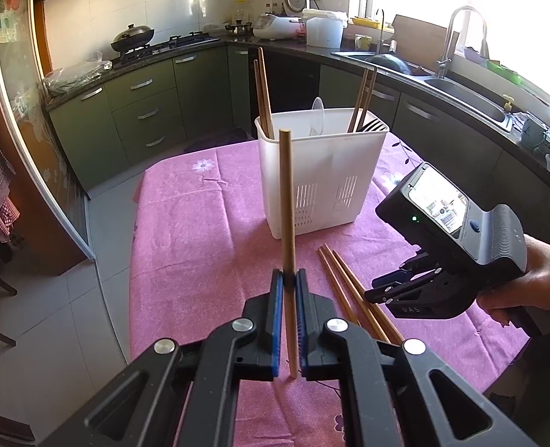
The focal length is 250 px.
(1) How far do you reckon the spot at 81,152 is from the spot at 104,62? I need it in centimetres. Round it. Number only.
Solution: 60
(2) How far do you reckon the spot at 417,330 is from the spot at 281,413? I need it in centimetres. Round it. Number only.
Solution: 18
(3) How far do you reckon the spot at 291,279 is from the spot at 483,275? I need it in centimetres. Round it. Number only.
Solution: 14
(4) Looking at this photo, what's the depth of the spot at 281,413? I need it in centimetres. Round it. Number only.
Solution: 20
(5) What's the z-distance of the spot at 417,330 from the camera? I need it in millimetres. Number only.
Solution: 245
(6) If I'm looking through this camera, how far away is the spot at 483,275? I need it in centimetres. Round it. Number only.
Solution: 12
